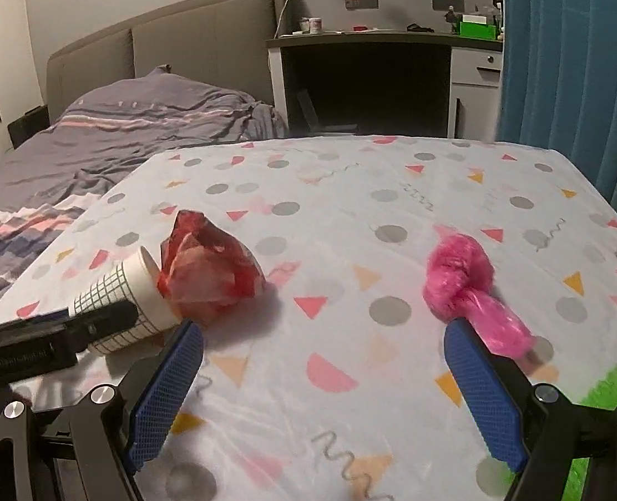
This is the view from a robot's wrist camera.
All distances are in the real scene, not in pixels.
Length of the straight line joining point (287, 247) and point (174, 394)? They're about 25.3 centimeters apart.
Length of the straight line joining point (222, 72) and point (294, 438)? They're about 167.9 centimeters apart.
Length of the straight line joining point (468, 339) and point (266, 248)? They're about 26.0 centimeters apart.
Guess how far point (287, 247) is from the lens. Maybe 33.6 centimeters.
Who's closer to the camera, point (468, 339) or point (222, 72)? Point (468, 339) is the nearer one.
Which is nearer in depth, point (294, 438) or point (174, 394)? Point (174, 394) is nearer.
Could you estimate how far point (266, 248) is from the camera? Point (266, 248) sits about 33.7 centimeters away.
